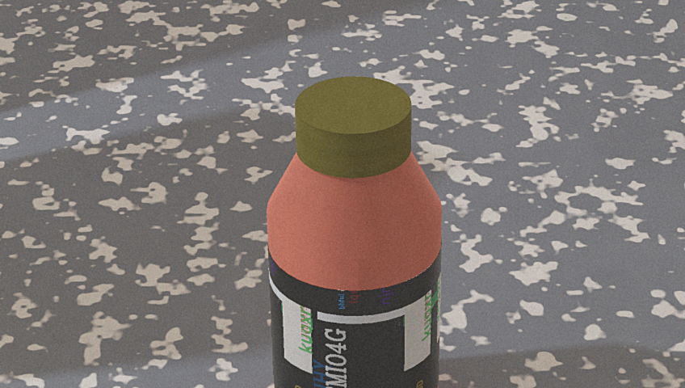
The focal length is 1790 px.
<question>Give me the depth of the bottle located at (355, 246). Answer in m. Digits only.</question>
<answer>0.455</answer>
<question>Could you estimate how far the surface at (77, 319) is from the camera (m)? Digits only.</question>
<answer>0.556</answer>
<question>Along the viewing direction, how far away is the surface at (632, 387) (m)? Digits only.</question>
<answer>0.524</answer>
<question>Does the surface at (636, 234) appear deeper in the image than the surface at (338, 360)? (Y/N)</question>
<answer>Y</answer>
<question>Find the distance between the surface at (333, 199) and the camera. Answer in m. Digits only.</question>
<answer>0.455</answer>
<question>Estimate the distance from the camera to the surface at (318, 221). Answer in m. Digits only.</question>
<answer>0.457</answer>
